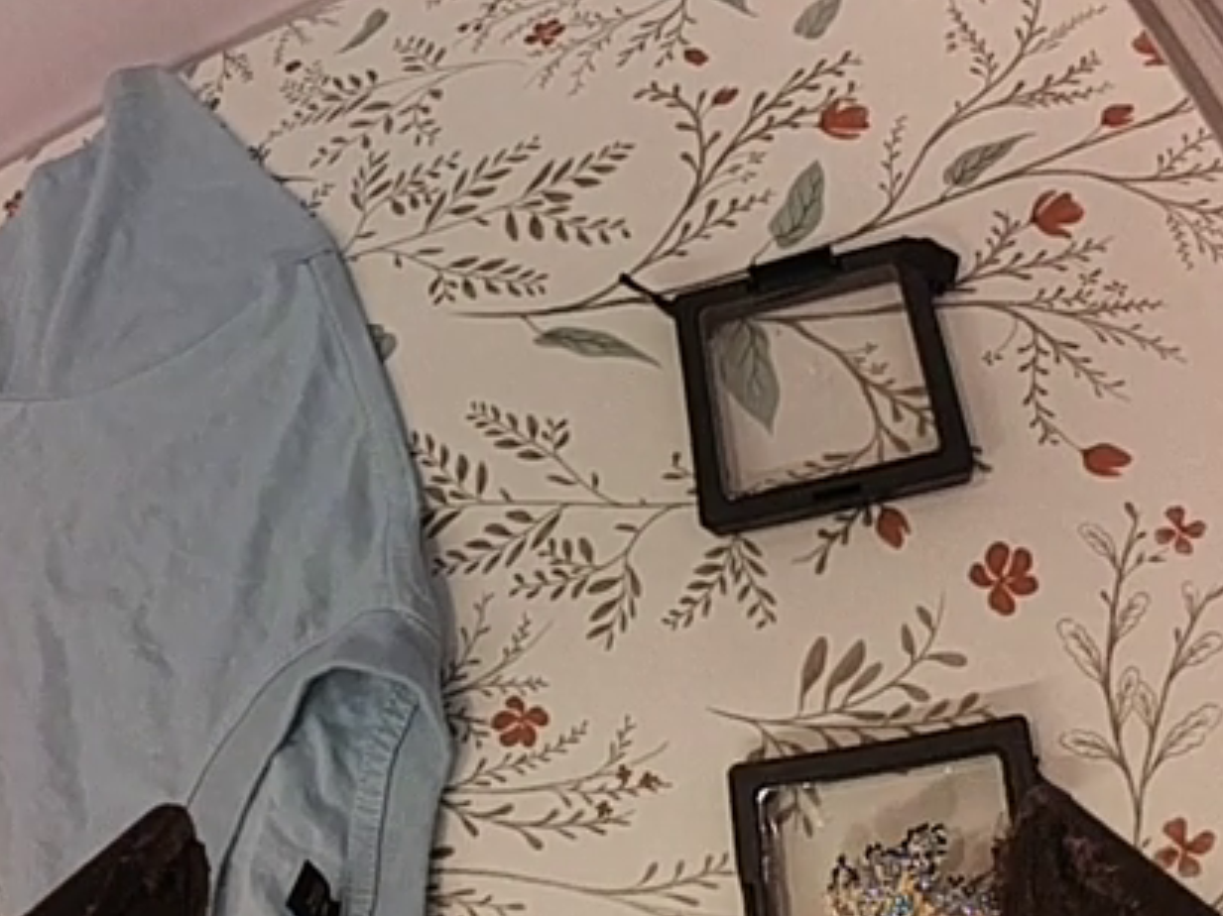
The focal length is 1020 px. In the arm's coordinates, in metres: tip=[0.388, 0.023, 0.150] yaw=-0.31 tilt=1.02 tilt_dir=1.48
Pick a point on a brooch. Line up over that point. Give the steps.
Brooch: pixel (906, 914)
Spot straight below the gripper: (810, 867)
Offset right in the image ≈ 0.021 m
Offset up in the image ≈ -0.013 m
Image right, in the arm's axes = (cos(yaw), sin(yaw)) = (cos(-0.31), sin(-0.31)) = (0.952, -0.305)
Image up, in the arm's axes = (-sin(yaw), cos(yaw)) = (0.305, 0.952)
Move = offset right · image right + offset up · image up = 0.021 · (0.952, -0.305) + (-0.013) · (0.305, 0.952) = (0.016, -0.019) m
Goal = tip + move = (0.388, 0.023) + (0.016, -0.019) = (0.404, 0.004) m
Distance to move = √(0.016² + (-0.019)²) = 0.025 m
Already lined up (within 0.02 m)? 0.025 ≥ 0.02, so no
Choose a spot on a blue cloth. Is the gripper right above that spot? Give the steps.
Blue cloth: pixel (99, 584)
Spot straight below the gripper: (810, 867)
Offset right in the image ≈ -0.235 m
Offset up in the image ≈ 0.094 m
Image right, in the arm's axes = (cos(yaw), sin(yaw)) = (cos(-0.31), sin(-0.31)) = (0.952, -0.305)
Image up, in the arm's axes = (-sin(yaw), cos(yaw)) = (0.305, 0.952)
Move = offset right · image right + offset up · image up = -0.235 · (0.952, -0.305) + 0.094 · (0.305, 0.952) = (-0.195, 0.161) m
Goal = tip + move = (0.388, 0.023) + (-0.195, 0.161) = (0.193, 0.184) m
Distance to move = √((-0.195)² + 0.161²) = 0.253 m
Lined up (within 0.02 m)? 0.253 ≥ 0.02, so no
